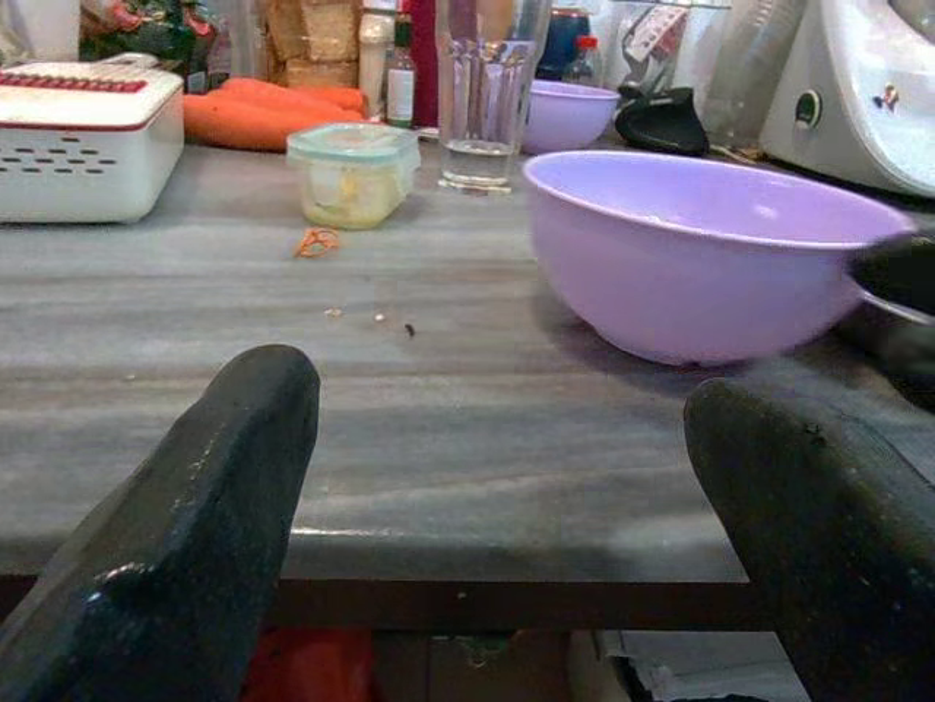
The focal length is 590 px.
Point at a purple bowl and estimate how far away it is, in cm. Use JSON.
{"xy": [703, 247], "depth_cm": 17.6}
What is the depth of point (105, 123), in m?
0.28
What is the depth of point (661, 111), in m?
0.68
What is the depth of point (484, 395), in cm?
20.4
